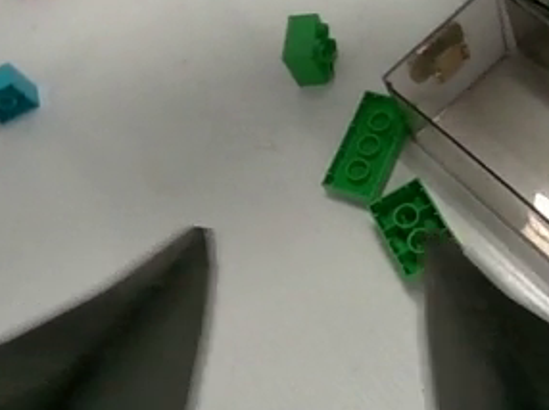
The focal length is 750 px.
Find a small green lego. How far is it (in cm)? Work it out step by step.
Position in the image: (405, 213)
Endpoints: (386, 244), (438, 215)
Size in pixels = sqrt((438 - 386)^2 + (244 - 215)^2) = 60 px
Physical size: about 3.2 cm
Depth = focal length * physical size / size in pixels = 750 * 3.2 / 60 = 40.0 cm
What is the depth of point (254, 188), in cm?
44.8
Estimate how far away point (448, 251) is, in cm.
13.0
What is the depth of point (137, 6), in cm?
54.2
